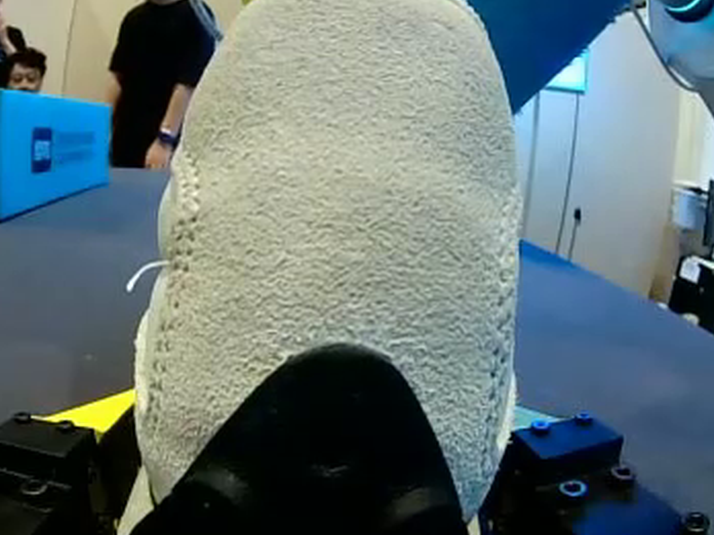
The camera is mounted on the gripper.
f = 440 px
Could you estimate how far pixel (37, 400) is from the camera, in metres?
Close to 0.126 m.
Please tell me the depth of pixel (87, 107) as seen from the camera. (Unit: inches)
I'd estimate 20.9 in.
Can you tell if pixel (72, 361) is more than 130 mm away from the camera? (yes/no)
yes
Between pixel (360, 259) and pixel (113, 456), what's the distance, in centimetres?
~7.4 cm
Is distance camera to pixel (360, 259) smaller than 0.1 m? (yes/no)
yes
